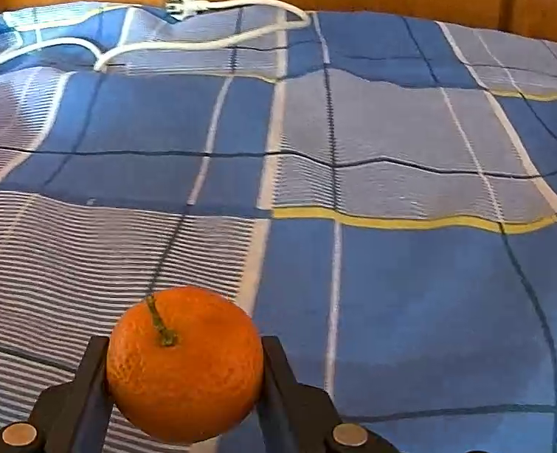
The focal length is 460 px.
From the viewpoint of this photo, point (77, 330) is one hundred seventy-seven millimetres away.
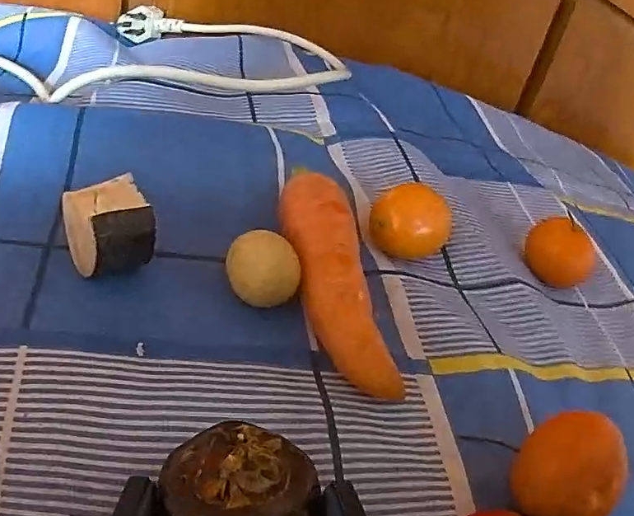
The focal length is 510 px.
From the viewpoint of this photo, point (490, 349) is one hundred ninety-seven millimetres away.
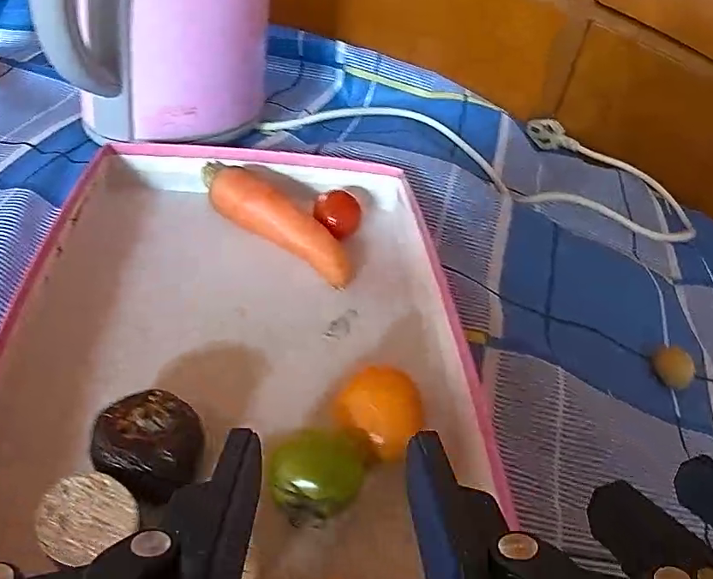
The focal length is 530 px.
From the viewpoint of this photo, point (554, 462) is two hundred twenty-four millimetres away.
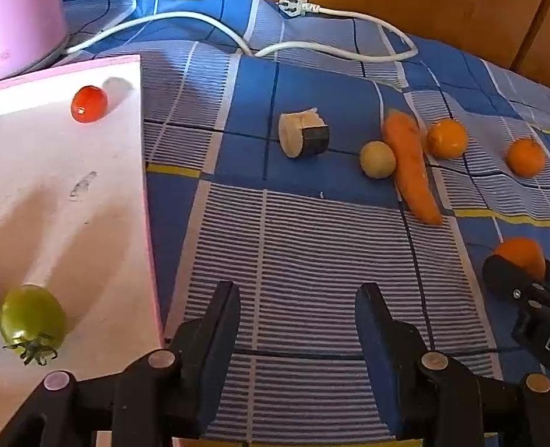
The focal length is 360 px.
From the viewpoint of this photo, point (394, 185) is two hundred forty-nine millimetres away.
